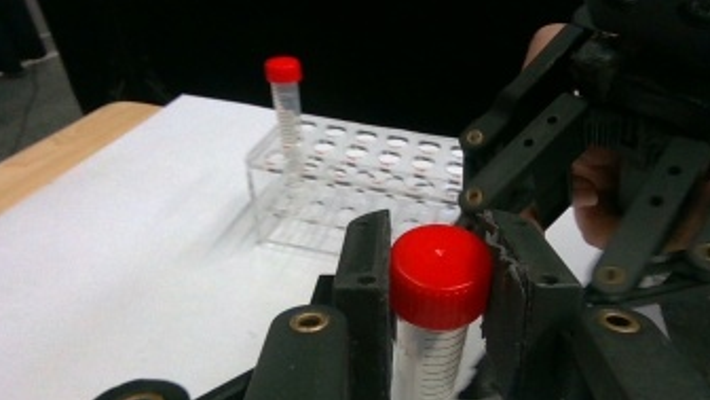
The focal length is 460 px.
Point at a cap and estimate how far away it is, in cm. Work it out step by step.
Pixel: (440, 259)
Endpoints: (441, 225), (441, 329)
Span in the image = 329 - 225 = 104 px
Actual span ≈ 2.0 cm
Depth = focal length · actual span / span in the image = 460 · 2.0 / 104 = 8.8 cm
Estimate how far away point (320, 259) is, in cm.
33.7
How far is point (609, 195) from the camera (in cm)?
18.3
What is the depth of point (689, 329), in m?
1.12
